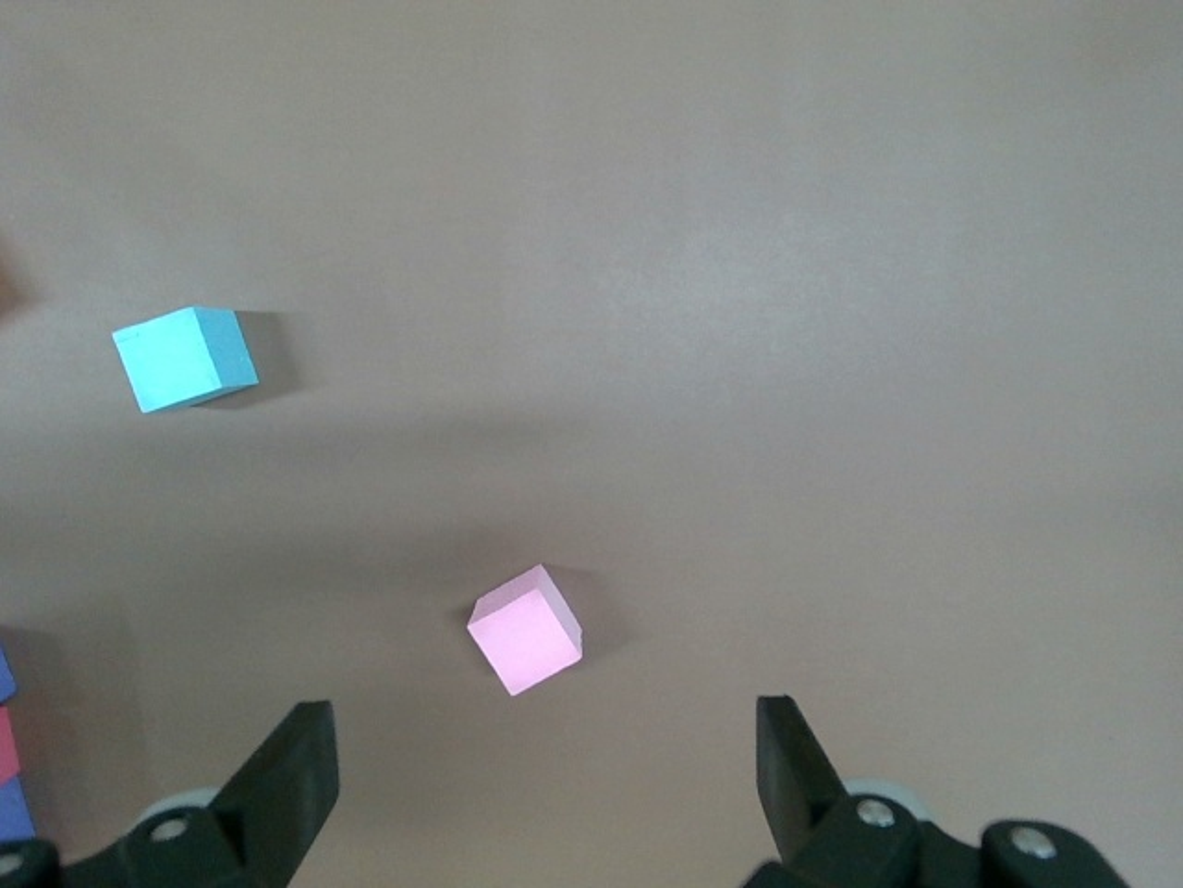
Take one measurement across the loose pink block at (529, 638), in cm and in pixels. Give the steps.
Real size ~ 7.6 cm
Edges: (501, 587), (550, 675)
Apparent size = sqrt((550 - 501)**2 + (675 - 587)**2) = 101 px
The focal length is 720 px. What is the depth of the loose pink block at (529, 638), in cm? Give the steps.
Distance = focal length * real size / apparent size = 720 * 7.6 / 101 = 54.2 cm
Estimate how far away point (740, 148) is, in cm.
52.7
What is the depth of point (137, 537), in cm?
56.9
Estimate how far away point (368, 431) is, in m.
0.56
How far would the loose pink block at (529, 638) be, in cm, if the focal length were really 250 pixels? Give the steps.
Distance = focal length * real size / apparent size = 250 * 7.6 / 101 = 18.8 cm
